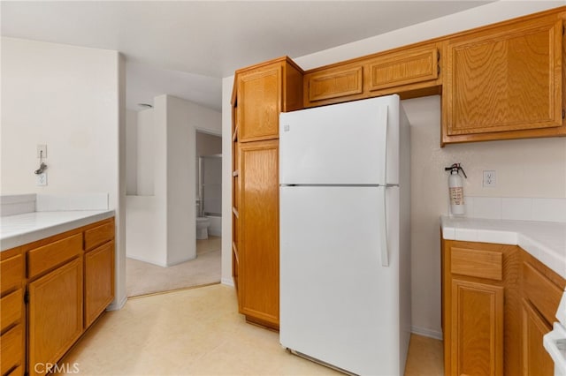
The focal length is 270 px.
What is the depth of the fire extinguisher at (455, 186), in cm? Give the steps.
Endpoints: (454, 163), (461, 215)
Physical span ≈ 37.6 cm
Span in pixels = √((461 - 454)² + (215 - 163)²) = 52 px
Distance = focal length · physical span / span in pixels = 270 · 37.6 / 52 = 195.2 cm
